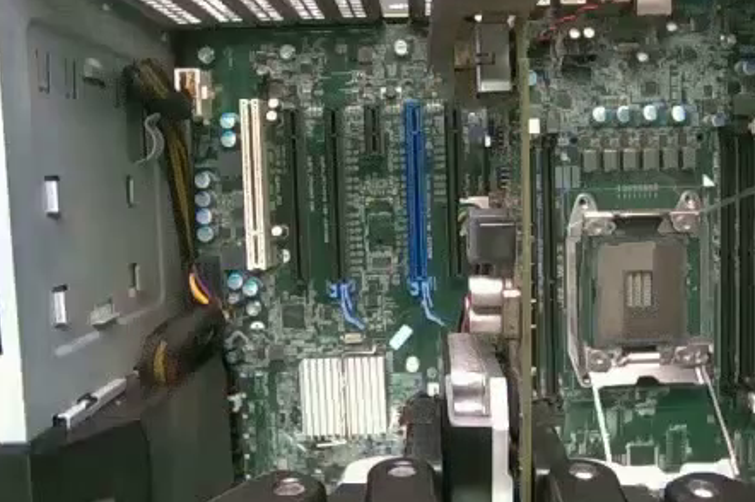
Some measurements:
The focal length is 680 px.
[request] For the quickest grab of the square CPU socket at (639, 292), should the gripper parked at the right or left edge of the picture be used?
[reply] right
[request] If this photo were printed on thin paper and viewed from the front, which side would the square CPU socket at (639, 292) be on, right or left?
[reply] right
